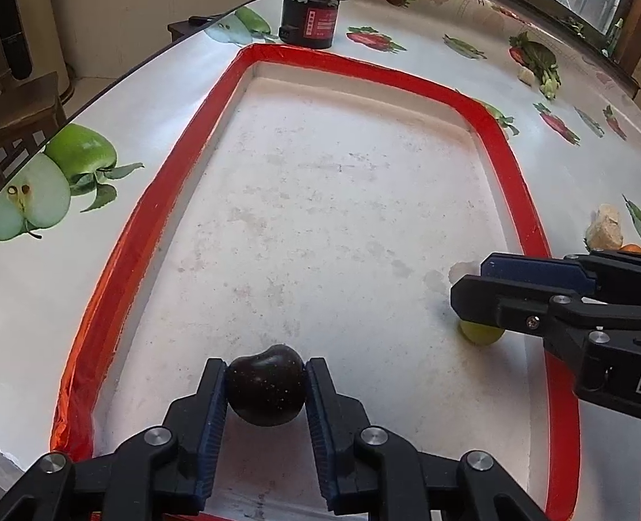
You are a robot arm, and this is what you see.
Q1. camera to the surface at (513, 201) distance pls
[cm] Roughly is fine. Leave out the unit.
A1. 21

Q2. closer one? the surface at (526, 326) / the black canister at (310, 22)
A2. surface at (526, 326)

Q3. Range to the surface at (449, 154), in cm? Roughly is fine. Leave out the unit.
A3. 25

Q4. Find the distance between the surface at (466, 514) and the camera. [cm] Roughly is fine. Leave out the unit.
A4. 6

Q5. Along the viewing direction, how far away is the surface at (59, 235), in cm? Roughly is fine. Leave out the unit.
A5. 14

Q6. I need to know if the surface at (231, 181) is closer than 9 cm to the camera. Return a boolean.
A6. False

